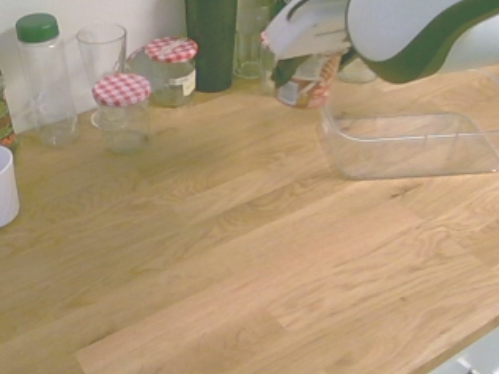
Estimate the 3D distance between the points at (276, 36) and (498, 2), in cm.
25.8
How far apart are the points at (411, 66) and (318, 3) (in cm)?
16.3
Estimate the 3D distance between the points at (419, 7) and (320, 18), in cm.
16.6
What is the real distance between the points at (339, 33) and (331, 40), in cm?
1.1
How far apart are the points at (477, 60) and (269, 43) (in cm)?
21.7
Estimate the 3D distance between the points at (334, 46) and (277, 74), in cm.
9.2
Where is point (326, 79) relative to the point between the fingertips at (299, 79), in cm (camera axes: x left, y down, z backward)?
-3.4, 0.0, -0.1
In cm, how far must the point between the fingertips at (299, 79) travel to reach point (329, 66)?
3.9
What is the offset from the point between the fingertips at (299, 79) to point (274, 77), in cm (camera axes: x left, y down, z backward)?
3.5, 0.2, 2.2
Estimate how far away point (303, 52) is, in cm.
64.6
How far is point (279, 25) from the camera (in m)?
0.618
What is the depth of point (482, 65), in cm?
48.5
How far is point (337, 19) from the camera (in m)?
0.601
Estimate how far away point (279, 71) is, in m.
0.731
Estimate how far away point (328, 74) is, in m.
0.768
